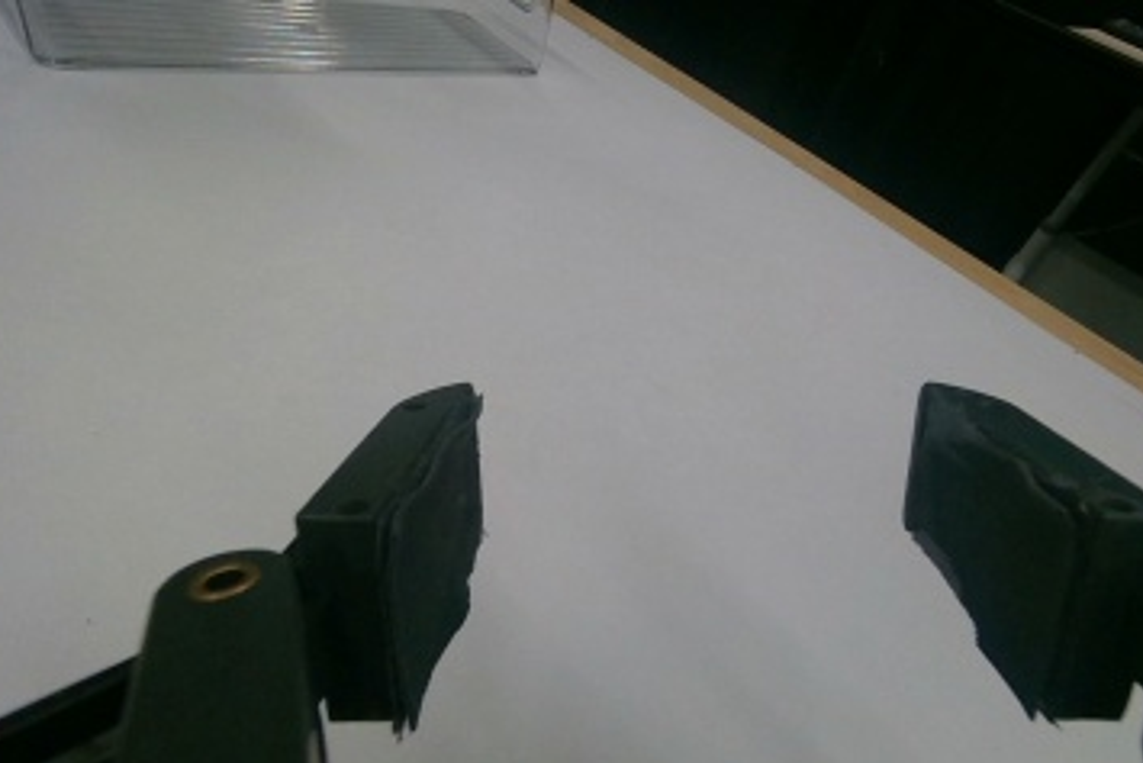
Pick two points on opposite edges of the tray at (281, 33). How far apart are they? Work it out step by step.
Actual span ~ 25.3 cm
Edges: (27, 37), (545, 37)
Apparent span = 545 - 27 = 518 px
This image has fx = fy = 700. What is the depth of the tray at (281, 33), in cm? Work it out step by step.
Distance = focal length * actual span / apparent span = 700 * 25.3 / 518 = 34.2 cm
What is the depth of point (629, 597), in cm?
18.0
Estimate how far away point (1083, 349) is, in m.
0.426
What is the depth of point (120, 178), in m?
0.239
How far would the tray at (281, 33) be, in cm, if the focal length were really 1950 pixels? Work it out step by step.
Distance = focal length * actual span / apparent span = 1950 * 25.3 / 518 = 95.2 cm
